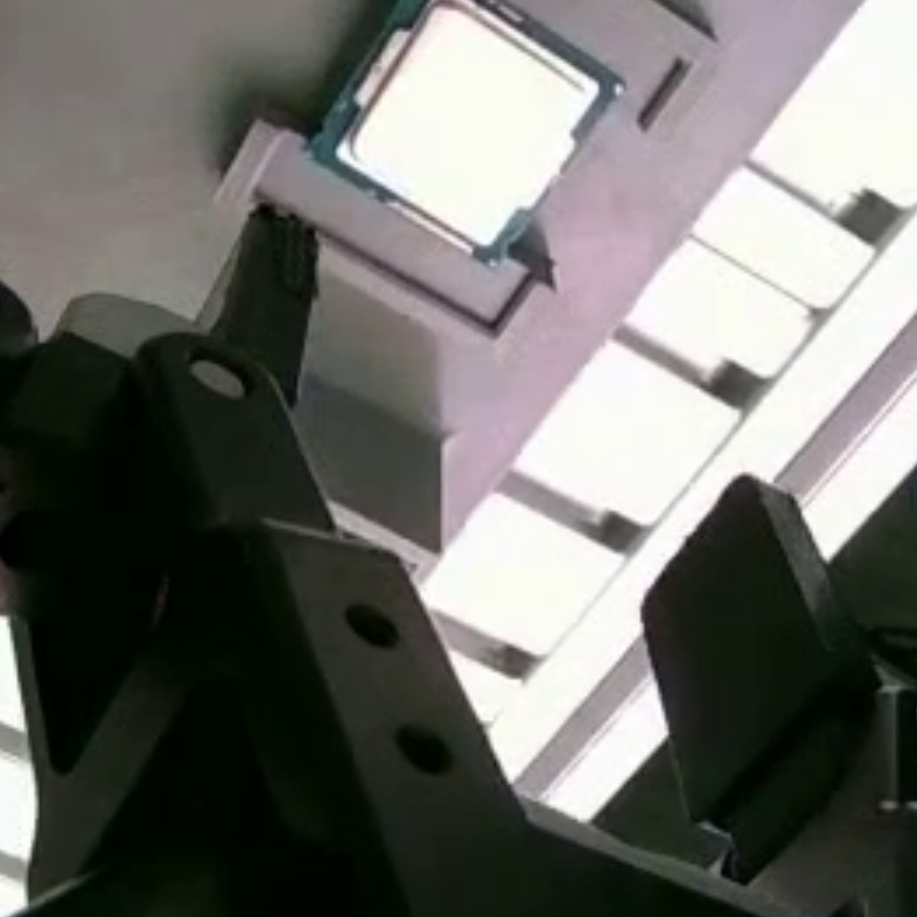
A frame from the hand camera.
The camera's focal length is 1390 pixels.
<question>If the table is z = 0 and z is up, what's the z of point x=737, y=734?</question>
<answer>approximately 5.3 inches</answer>
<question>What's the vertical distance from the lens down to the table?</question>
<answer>approximately 9.1 inches</answer>
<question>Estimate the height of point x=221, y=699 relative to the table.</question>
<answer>approximately 6.4 inches</answer>
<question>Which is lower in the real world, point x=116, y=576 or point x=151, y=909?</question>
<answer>point x=116, y=576</answer>
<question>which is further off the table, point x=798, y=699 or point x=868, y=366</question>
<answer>point x=798, y=699</answer>
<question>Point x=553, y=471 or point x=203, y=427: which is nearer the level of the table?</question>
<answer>point x=553, y=471</answer>
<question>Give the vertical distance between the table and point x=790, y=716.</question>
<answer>approximately 5.4 inches</answer>
